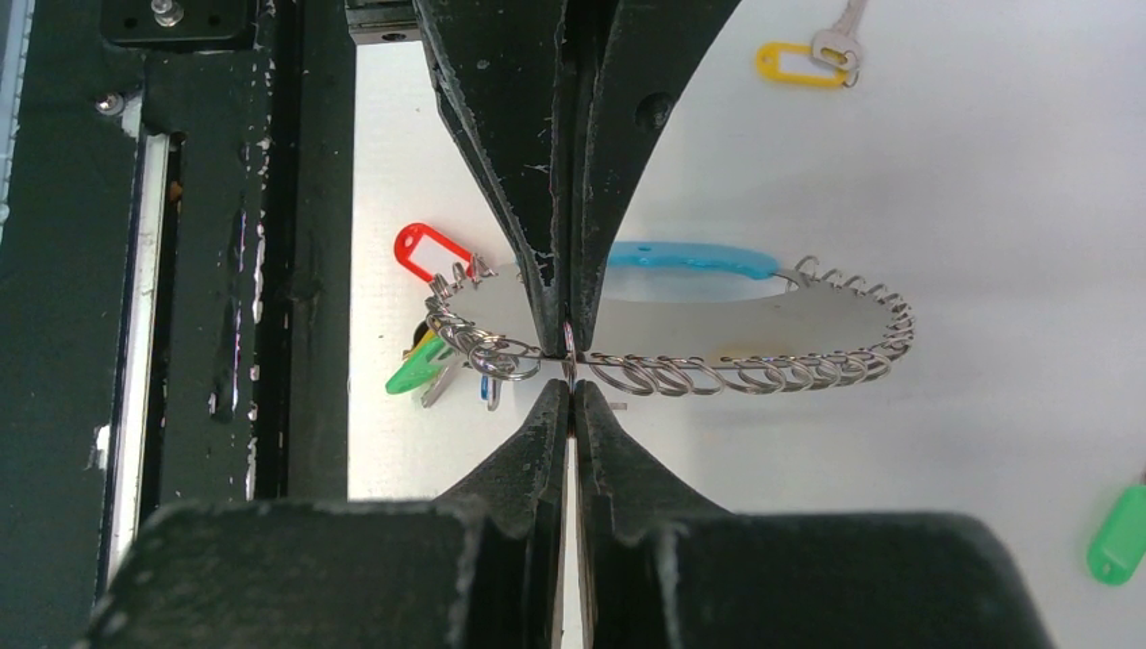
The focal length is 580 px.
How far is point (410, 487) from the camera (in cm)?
25.6
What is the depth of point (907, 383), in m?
0.270
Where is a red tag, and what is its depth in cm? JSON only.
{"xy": [427, 253], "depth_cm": 27.5}
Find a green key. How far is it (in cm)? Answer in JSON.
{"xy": [1115, 553], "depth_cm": 25.4}
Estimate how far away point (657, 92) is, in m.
0.106
